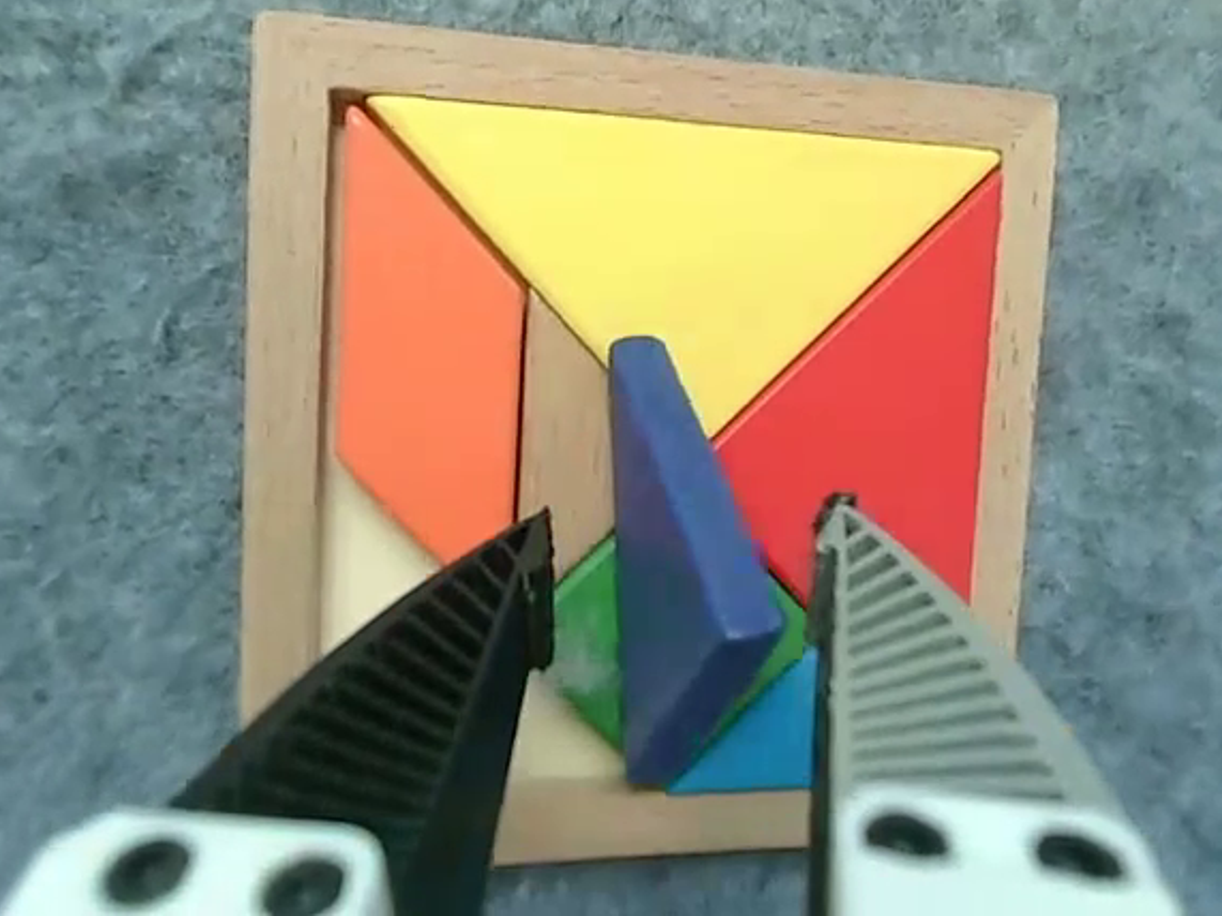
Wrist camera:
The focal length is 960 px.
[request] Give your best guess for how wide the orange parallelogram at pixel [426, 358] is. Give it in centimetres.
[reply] 2.6 centimetres
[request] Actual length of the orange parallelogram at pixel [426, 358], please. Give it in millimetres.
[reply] 50 millimetres
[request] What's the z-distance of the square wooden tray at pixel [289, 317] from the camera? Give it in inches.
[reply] 5.2 inches
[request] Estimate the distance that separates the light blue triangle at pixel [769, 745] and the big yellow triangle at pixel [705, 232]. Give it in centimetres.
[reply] 7.8 centimetres
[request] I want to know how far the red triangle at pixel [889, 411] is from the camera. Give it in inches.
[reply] 5.8 inches
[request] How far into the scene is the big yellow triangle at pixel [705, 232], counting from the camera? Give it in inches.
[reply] 5.6 inches
